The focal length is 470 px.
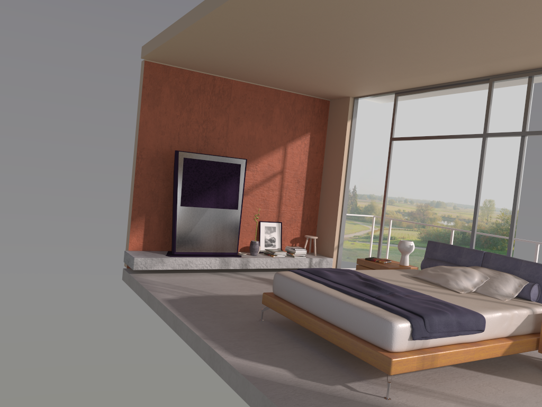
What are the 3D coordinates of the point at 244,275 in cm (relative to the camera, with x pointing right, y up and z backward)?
(-42, -115, -747)

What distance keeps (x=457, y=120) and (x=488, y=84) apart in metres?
18.9

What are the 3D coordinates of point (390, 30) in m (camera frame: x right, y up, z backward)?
(1.21, 1.74, -4.73)

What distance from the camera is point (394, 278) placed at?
5361 mm

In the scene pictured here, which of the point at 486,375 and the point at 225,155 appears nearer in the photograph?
the point at 486,375

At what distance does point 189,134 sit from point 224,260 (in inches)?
82.0

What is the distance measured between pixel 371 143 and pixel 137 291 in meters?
20.2

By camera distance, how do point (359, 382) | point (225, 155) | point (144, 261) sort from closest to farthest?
point (359, 382) → point (144, 261) → point (225, 155)

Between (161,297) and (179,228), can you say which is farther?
(179,228)

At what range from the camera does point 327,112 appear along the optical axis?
346 inches

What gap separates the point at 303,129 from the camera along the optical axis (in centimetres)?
855

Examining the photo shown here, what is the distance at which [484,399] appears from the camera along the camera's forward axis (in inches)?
145

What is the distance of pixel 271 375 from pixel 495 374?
2.08 meters

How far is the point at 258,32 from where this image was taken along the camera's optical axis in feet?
17.0

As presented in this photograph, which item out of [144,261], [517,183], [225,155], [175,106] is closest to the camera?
[517,183]

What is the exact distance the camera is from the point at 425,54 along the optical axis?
5.42 meters

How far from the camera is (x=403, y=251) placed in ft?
20.9

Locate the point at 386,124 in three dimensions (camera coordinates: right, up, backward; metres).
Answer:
(6.07, 4.12, -24.63)

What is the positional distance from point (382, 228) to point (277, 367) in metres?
4.21

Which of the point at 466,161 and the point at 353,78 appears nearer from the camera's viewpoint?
the point at 353,78

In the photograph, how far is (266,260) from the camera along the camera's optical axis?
773cm

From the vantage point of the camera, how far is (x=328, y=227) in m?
8.59

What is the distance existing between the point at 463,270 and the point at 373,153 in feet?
66.1
